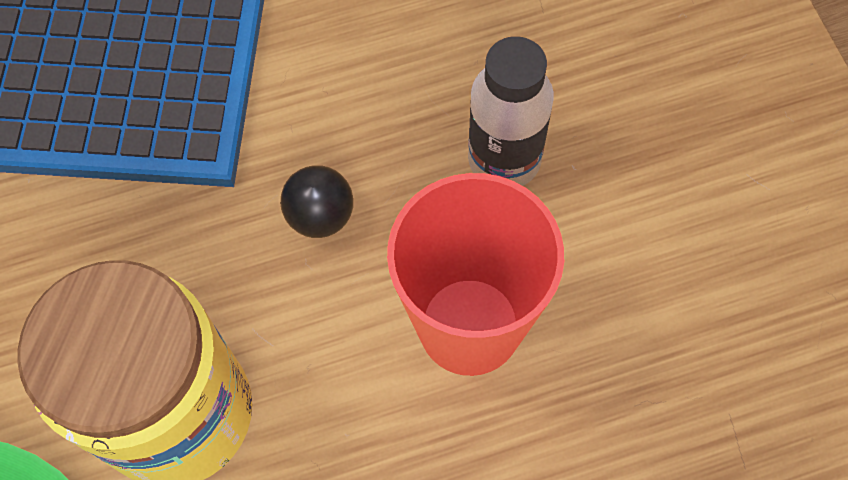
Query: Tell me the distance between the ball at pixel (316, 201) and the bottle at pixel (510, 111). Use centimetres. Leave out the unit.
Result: 11.3
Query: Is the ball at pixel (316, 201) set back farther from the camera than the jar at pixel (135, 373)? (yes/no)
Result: Yes.
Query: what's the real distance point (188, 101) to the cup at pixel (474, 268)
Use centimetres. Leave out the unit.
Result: 19.4
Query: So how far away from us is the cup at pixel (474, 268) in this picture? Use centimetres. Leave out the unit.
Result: 55.7
